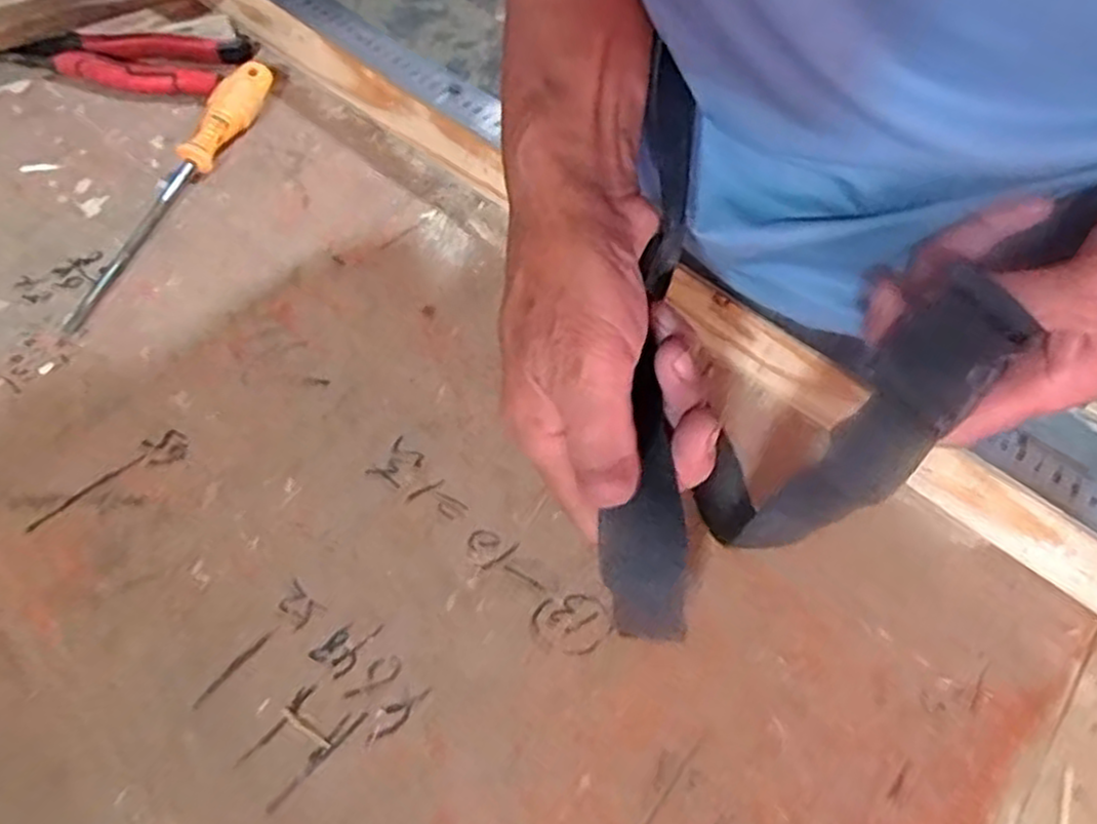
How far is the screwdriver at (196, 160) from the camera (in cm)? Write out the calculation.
Opposite edges: (257, 61), (74, 336)
Real span across the line of sight ≈ 22.5 cm
Span in pixels = √((257 − 74)² + (336 − 61)²) = 330 px
Focal length ≈ 770 px
Distance = focal length × real span / span in pixels = 770 × 22.5 / 330 = 52.5 cm
